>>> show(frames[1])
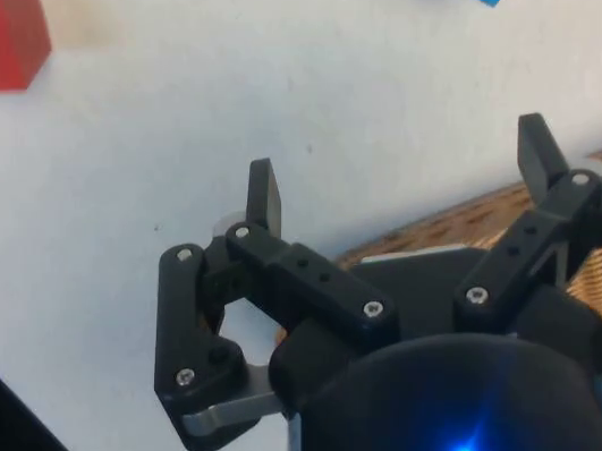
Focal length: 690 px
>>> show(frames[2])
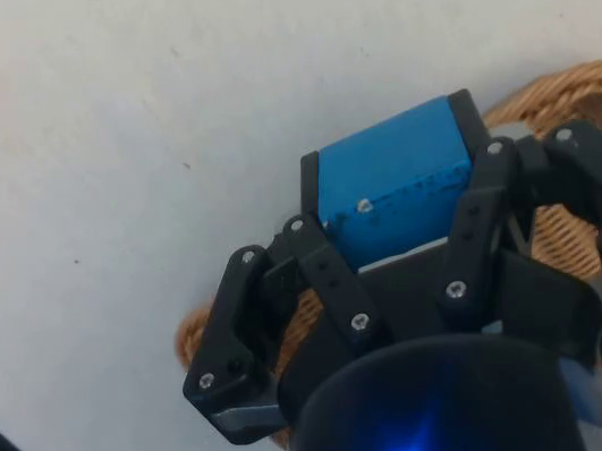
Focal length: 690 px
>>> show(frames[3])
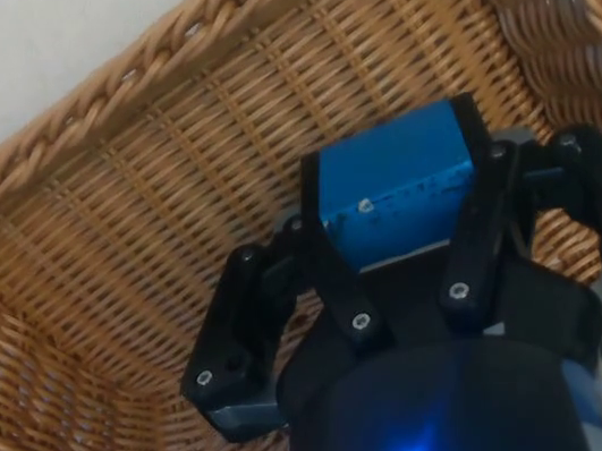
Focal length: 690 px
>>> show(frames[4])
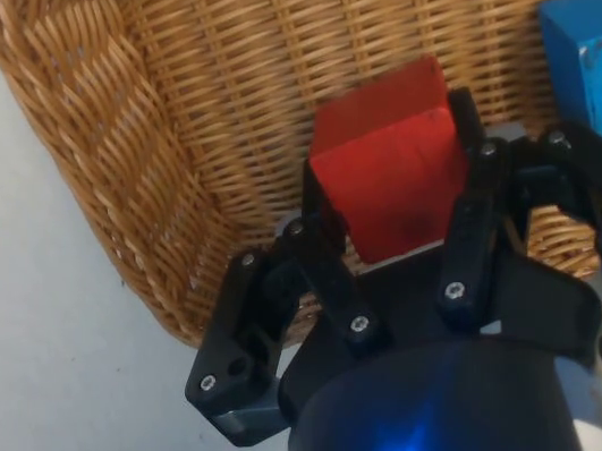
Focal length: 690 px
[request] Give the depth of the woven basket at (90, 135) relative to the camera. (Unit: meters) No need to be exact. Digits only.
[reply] 0.26
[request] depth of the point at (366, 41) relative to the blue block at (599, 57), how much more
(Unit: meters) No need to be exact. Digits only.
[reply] 0.05
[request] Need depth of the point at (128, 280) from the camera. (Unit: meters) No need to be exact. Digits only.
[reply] 0.28
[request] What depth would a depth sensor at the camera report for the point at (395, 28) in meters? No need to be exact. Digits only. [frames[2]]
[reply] 0.37
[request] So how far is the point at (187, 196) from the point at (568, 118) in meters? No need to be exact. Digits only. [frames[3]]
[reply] 0.16
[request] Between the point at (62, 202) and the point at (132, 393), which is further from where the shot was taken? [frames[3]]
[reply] point at (132, 393)
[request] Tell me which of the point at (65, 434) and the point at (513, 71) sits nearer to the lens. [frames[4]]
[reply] point at (513, 71)
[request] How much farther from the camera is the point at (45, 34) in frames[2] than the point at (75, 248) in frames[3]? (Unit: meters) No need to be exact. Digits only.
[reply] 0.09
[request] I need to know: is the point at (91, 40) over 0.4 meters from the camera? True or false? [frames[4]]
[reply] False
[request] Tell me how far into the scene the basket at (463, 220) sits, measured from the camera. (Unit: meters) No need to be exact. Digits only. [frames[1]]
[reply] 0.41
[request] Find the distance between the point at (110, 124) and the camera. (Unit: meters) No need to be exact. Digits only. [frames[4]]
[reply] 0.27
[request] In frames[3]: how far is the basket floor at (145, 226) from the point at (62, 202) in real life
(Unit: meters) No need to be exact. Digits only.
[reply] 0.03
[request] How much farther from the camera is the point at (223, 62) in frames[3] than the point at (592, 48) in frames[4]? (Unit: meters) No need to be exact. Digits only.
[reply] 0.04
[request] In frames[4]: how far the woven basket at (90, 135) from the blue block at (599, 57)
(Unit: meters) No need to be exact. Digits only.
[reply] 0.18
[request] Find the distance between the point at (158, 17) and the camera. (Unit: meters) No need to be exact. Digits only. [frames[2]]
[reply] 0.38
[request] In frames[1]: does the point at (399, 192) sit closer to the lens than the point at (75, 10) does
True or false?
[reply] False
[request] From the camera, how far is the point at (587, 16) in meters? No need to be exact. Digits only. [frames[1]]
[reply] 0.37
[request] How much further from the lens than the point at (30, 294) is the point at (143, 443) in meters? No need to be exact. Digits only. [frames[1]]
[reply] 0.10
